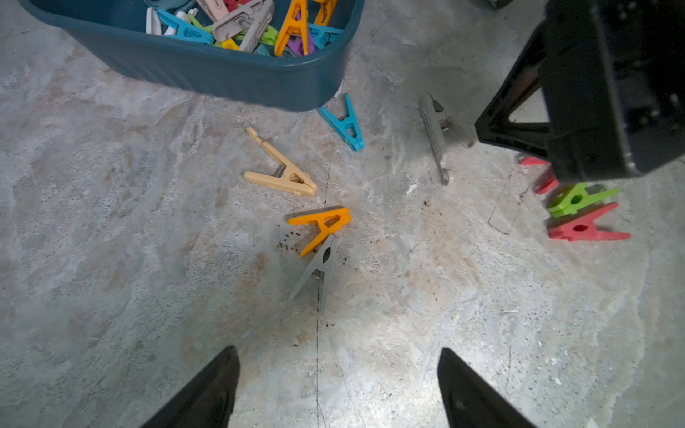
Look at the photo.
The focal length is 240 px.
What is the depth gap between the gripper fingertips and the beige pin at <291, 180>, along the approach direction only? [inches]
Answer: 4.9 inches
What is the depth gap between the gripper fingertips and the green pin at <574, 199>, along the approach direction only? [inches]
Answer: 4.6 inches
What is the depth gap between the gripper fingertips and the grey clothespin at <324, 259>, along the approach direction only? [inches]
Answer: 3.4 inches
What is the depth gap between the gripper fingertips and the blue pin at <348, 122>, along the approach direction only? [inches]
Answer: 6.0 inches
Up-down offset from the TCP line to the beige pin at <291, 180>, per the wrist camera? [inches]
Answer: 1.0 inches up
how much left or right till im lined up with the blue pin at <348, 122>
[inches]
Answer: 0.3 inches to the right
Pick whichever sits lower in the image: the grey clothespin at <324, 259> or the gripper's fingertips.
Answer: the gripper's fingertips
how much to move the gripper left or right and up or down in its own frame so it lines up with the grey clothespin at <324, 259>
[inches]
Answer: 0.4 inches to the left, 0.8 inches down
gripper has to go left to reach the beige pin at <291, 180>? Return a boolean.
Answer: true
